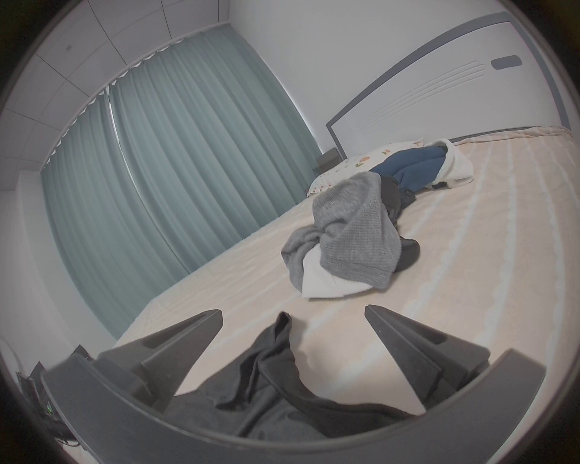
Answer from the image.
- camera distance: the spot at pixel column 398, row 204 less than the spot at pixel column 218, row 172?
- yes
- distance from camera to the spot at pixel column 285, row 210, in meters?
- 1.45 m
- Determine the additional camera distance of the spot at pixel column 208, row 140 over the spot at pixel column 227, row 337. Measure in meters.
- 0.94 m
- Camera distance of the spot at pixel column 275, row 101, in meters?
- 1.28 m
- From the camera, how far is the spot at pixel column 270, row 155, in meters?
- 1.35 m
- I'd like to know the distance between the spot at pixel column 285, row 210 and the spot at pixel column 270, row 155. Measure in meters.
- 0.53 m
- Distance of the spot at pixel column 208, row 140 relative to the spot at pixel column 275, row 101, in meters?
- 0.76 m
